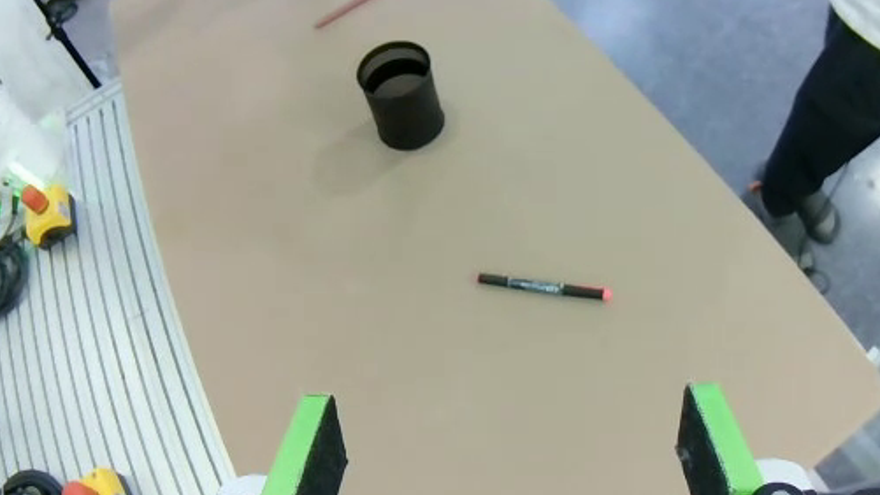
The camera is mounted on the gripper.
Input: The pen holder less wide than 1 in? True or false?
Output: false
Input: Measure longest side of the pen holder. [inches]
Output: 4.8
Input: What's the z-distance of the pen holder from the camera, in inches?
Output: 28.0
